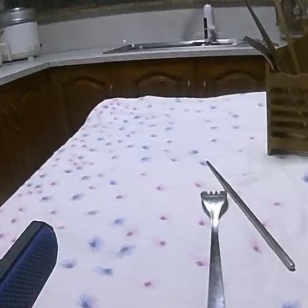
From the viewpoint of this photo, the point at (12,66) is 149.3 cm away.
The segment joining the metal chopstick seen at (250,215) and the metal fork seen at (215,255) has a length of 7.0 cm.
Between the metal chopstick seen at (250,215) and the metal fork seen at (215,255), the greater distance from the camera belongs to the metal chopstick.
